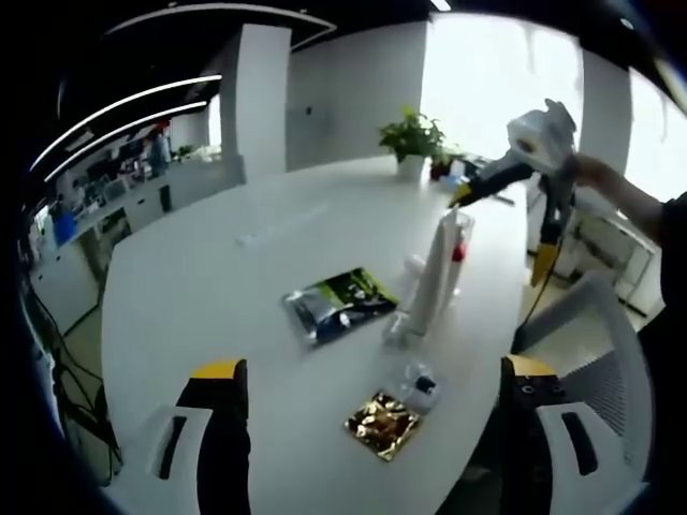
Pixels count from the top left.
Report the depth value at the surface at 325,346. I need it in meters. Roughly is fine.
0.29 m
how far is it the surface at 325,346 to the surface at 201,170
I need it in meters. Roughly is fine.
1.12 m
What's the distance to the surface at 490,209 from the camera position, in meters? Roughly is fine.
0.78 m
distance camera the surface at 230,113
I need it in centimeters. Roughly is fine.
180 cm
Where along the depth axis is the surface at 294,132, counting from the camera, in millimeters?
2705 mm
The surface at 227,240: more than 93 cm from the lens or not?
no
